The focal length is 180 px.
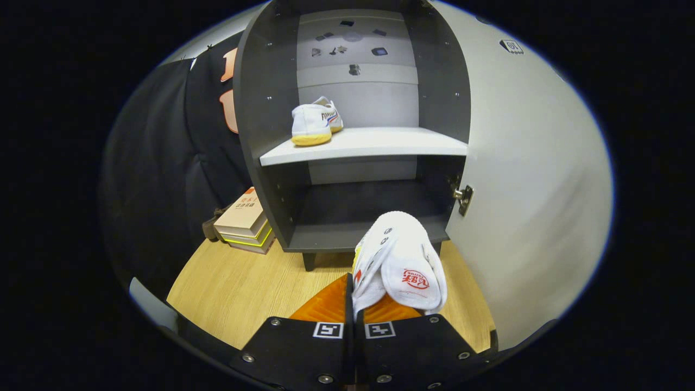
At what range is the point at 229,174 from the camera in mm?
670

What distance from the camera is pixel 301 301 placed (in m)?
0.317

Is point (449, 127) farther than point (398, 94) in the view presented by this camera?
No

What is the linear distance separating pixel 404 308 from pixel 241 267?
0.485 meters

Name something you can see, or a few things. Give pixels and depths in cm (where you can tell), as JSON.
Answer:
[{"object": "metal hinge", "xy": [464, 199], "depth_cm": 24.9}, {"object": "dark grey shoe cabinet", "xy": [271, 108], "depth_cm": 25.1}, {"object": "white canvas shoe", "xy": [404, 260]}, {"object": "yellow sole", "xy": [311, 140], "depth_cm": 24.2}, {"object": "wooden floor", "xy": [244, 282], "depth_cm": 35.6}]

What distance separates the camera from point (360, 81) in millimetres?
374

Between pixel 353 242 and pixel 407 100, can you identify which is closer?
pixel 353 242

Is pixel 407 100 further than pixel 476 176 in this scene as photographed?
Yes

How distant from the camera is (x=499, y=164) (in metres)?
0.162

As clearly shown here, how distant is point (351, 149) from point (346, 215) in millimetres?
200

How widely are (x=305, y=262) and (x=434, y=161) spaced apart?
0.408 meters

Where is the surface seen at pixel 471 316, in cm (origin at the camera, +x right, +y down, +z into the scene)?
(24.1, 26.4, 22.2)

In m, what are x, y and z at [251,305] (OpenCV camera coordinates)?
(-0.235, 0.274, 0.296)

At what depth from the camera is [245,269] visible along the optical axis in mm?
395

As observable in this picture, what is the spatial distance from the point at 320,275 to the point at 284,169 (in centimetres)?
28.2

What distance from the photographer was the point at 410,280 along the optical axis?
0.353 ft

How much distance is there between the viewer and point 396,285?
105 millimetres

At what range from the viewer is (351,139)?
0.920ft
